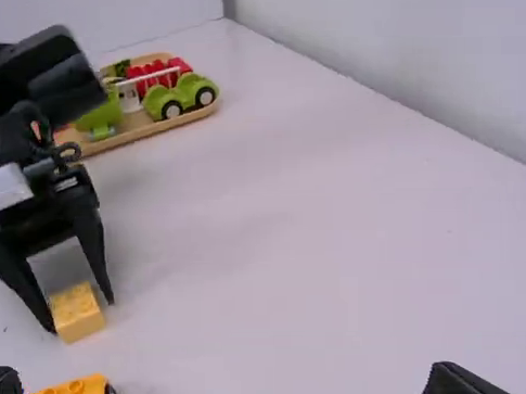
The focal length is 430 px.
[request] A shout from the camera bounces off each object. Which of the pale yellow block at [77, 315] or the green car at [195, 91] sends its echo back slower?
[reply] the green car
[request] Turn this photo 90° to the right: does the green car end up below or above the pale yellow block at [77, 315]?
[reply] below
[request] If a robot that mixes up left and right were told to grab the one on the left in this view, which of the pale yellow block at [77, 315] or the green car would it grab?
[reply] the green car
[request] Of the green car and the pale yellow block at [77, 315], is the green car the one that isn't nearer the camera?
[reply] yes
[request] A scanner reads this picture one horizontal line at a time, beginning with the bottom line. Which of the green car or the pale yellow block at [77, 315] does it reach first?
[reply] the pale yellow block
